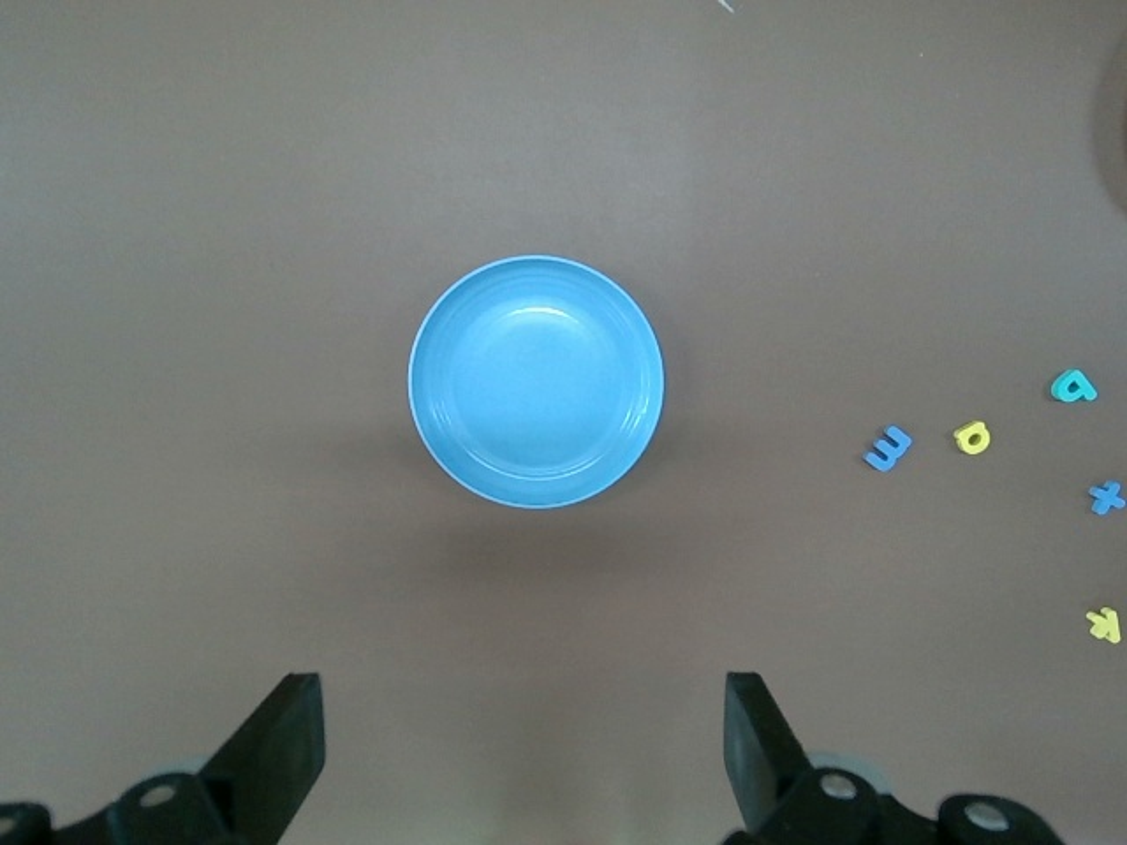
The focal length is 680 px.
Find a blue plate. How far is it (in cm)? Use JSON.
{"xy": [534, 379], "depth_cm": 54.6}
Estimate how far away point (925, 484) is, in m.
0.58
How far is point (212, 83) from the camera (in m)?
0.50
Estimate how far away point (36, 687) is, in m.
0.59
